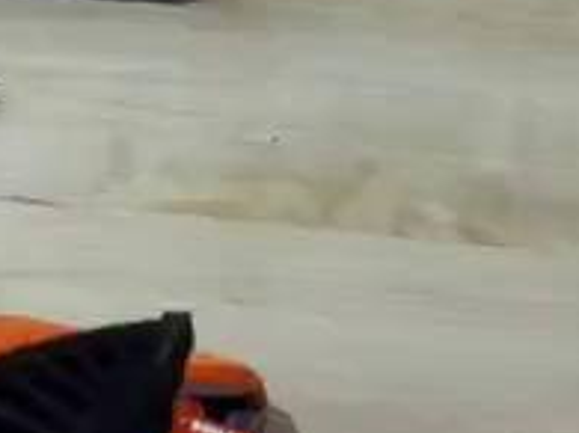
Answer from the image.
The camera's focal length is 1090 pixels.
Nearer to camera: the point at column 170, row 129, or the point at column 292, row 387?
point at column 292, row 387
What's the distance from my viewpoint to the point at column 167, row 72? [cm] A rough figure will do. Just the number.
60
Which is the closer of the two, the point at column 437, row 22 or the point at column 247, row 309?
point at column 247, row 309
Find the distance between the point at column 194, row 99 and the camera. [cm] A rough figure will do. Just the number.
58
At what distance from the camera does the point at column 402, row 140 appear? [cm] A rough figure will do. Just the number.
56
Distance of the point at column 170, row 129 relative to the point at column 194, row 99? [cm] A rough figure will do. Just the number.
2
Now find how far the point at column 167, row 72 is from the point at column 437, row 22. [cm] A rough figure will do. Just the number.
15
